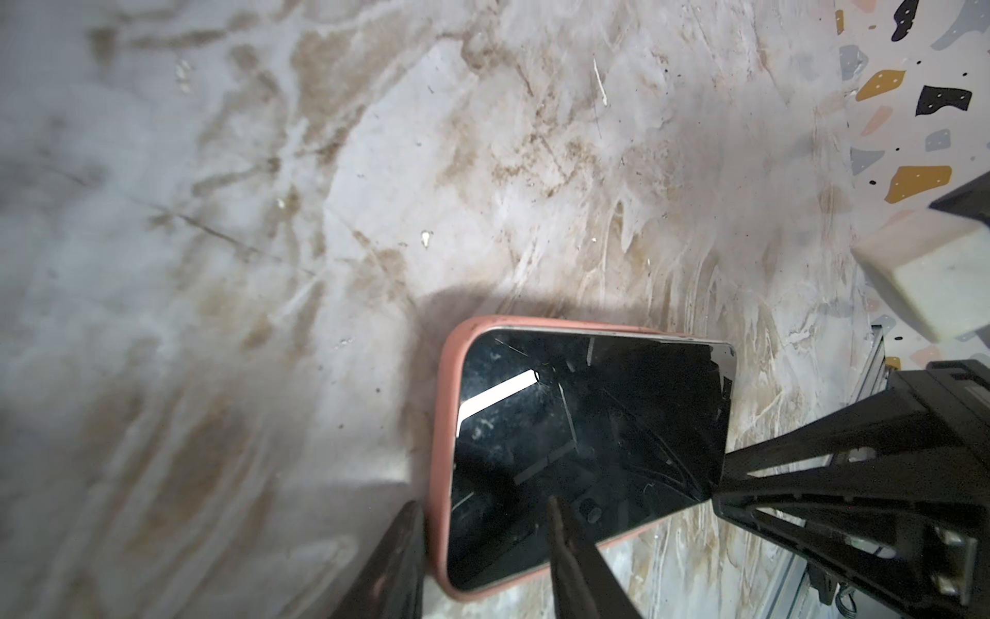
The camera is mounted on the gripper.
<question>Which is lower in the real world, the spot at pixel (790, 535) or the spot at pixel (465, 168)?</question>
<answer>The spot at pixel (465, 168)</answer>
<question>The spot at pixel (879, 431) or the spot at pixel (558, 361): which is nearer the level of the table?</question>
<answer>The spot at pixel (558, 361)</answer>
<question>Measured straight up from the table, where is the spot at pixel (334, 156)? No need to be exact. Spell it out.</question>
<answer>Zero centimetres</answer>
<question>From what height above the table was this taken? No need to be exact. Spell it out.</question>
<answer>Nine centimetres</answer>
